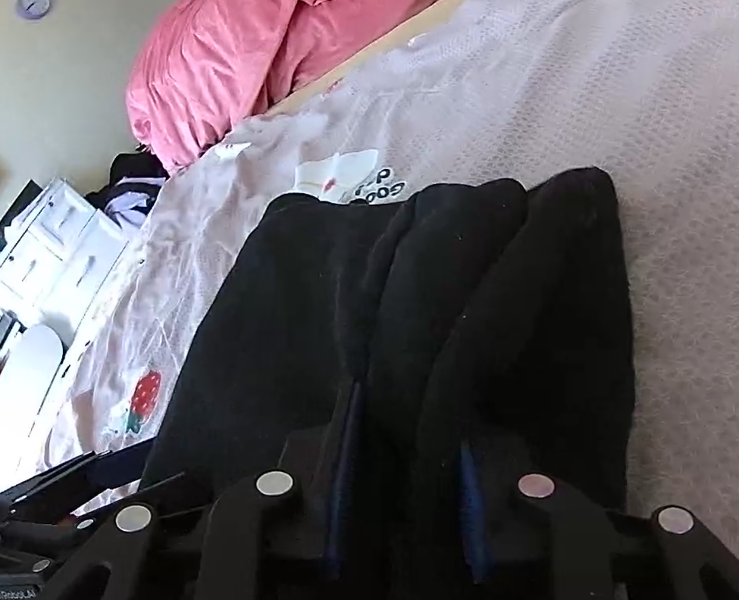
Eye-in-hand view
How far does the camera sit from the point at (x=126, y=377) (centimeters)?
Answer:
Approximately 47.6 cm.
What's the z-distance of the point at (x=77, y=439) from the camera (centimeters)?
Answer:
It's roughly 47.2 cm from the lens.
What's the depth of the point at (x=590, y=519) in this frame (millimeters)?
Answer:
65 mm.
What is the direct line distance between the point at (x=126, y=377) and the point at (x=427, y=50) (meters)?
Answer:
roughly 0.493 m
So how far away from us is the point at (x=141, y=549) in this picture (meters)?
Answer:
Approximately 0.061 m.
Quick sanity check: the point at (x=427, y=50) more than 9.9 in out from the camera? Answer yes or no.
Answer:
Yes.
